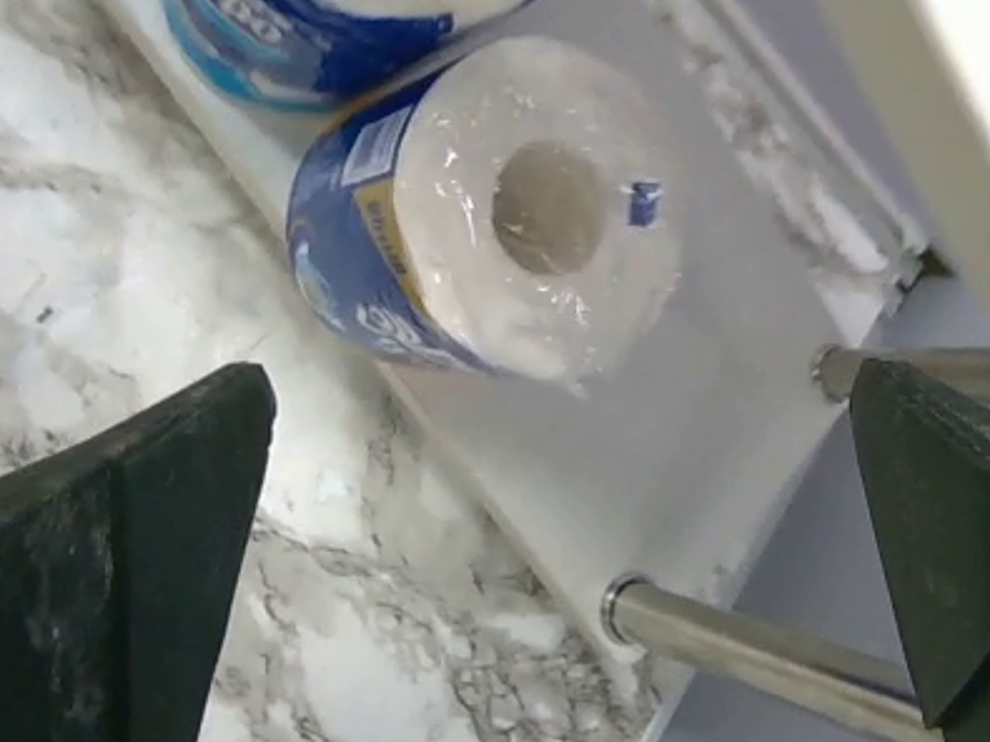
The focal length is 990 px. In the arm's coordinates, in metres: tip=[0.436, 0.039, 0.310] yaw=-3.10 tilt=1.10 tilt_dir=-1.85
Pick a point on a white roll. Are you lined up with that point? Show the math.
White roll: pixel (487, 209)
Going straight down, the gripper lands at: (186, 382)
Offset right in the image ~ 0.049 m
Offset up in the image ~ 0.049 m
Image right, in the arm's axes = (cos(yaw), sin(yaw)) = (cos(-3.10), sin(-3.10)) = (-0.999, -0.042)
Image up, in the arm's axes = (-sin(yaw), cos(yaw)) = (0.042, -0.999)
Move = offset right * image right + offset up * image up = 0.049 * (-0.999, -0.042) + 0.049 * (0.042, -0.999) = (-0.047, -0.051) m
Goal = tip + move = (0.436, 0.039) + (-0.047, -0.051) = (0.389, -0.012) m
Distance to move = sqrt((-0.047)**2 + (-0.051)**2) = 0.069 m
Lined up (within 0.02 m)? 0.069 >= 0.02, so no
